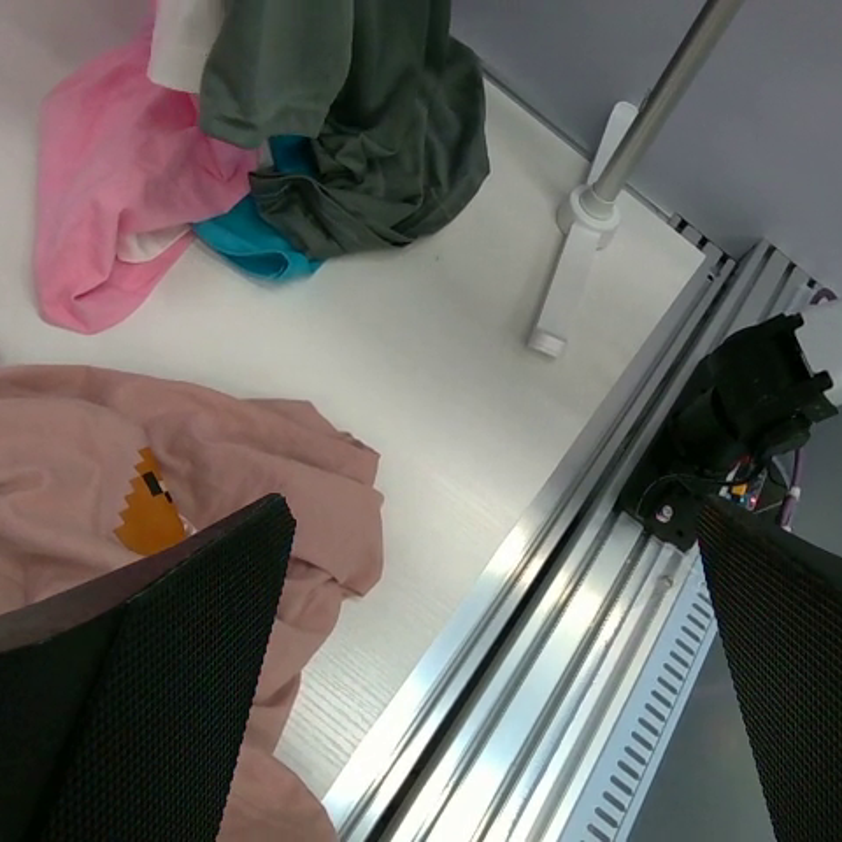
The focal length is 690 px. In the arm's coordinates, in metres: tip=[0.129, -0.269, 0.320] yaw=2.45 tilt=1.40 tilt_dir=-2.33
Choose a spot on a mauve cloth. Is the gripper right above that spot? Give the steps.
Mauve cloth: at (42, 442)
Spot straight below the gripper: (310, 702)
Gap right in the picture ~ -0.162 m
Gap up in the picture ~ 0.111 m
Picture right, in the arm's axes = (cos(yaw), sin(yaw)) = (cos(2.45), sin(2.45)) = (-0.770, 0.638)
Picture up, in the arm's axes = (-sin(yaw), cos(yaw)) = (-0.638, -0.770)
Move = gap right * picture right + gap up * picture up = -0.162 * (-0.770, 0.638) + 0.111 * (-0.638, -0.770) = (0.054, -0.189) m
Goal = tip + move = (0.129, -0.269) + (0.054, -0.189) = (0.183, -0.458) m
Length of the move = sqrt(0.054**2 + (-0.189)**2) = 0.197 m
Lined up (within 0.02 m)? 0.197 >= 0.02, so no
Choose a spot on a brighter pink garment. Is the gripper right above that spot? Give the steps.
Brighter pink garment: at (128, 167)
Spot straight below the gripper: (310, 702)
Gap right in the picture ~ -0.169 m
Gap up in the picture ~ 0.306 m
Picture right, in the arm's axes = (cos(yaw), sin(yaw)) = (cos(2.45), sin(2.45)) = (-0.770, 0.638)
Picture up, in the arm's axes = (-sin(yaw), cos(yaw)) = (-0.638, -0.770)
Move = gap right * picture right + gap up * picture up = -0.169 * (-0.770, 0.638) + 0.306 * (-0.638, -0.770) = (-0.065, -0.343) m
Goal = tip + move = (0.129, -0.269) + (-0.065, -0.343) = (0.064, -0.612) m
Length of the move = sqrt((-0.065)**2 + (-0.343)**2) = 0.349 m
Lined up (within 0.02 m)? 0.349 >= 0.02, so no
